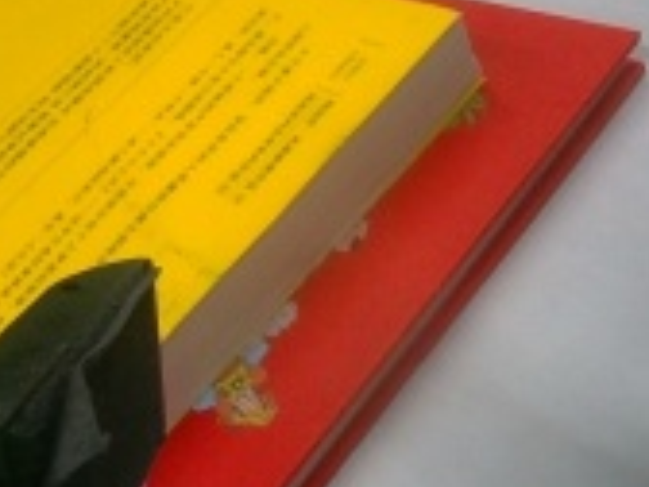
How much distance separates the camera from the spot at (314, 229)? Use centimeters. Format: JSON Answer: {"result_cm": 16.3}
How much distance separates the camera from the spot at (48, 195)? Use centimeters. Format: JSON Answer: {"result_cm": 19.4}
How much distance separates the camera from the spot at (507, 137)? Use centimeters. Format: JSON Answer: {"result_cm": 16.7}
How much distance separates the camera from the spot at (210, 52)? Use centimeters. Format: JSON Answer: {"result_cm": 19.7}
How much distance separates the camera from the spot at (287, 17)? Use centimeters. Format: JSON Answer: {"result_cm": 19.1}
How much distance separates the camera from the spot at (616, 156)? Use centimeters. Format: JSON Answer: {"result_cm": 16.5}
